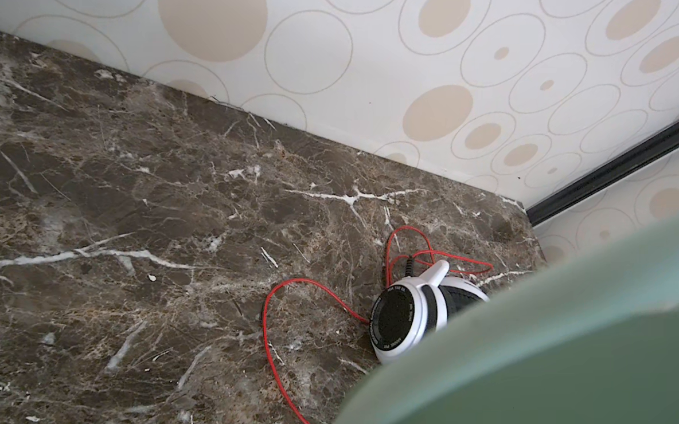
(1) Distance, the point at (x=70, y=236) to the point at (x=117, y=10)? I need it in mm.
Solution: Somewhere around 209mm.
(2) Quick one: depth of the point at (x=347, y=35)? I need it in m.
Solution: Depth: 0.452m.
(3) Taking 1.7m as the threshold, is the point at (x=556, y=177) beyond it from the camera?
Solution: no
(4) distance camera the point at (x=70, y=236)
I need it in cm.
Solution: The camera is 30.8cm from the point at (x=70, y=236).
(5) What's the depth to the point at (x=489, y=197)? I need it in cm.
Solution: It's 77.4cm away.
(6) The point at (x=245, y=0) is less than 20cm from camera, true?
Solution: no
